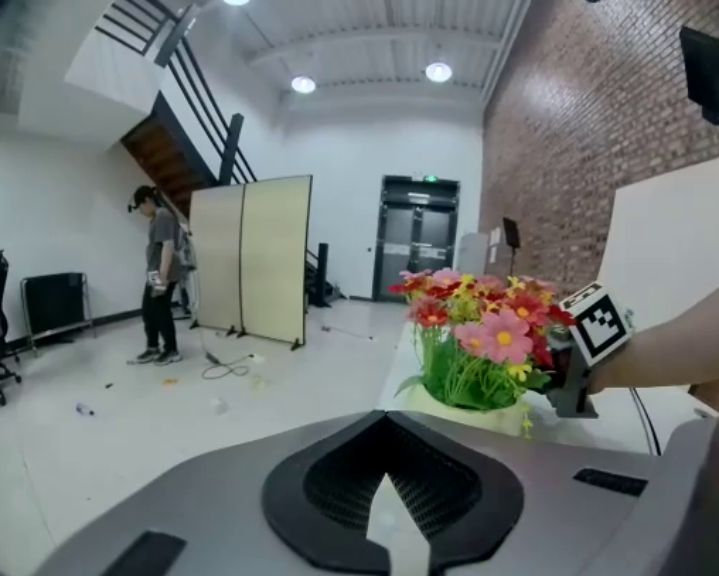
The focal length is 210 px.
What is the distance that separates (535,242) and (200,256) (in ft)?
14.02

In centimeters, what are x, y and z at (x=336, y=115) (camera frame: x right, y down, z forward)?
(-73.2, -475.6, 512.2)

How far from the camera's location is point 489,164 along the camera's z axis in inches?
159.09

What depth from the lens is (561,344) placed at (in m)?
0.18

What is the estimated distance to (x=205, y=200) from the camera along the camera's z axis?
2.43 m

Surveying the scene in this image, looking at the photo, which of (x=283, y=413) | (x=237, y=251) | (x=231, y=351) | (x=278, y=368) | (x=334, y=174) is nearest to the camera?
(x=283, y=413)

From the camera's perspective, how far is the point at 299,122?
532.7 centimetres

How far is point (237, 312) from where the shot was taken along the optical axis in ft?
8.26

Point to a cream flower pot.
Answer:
[480, 415]

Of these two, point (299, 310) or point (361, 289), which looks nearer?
point (299, 310)

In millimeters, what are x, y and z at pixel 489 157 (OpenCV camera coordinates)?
(2876, -3074, 4041)

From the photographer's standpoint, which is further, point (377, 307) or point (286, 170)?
point (286, 170)

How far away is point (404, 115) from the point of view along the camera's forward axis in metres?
4.78

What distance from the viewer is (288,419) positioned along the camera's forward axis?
1.19 metres

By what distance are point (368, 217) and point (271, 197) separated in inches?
133.15

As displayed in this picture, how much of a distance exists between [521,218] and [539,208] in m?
0.49

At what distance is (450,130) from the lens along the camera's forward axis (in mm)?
4597

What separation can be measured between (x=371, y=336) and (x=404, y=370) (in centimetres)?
258.5
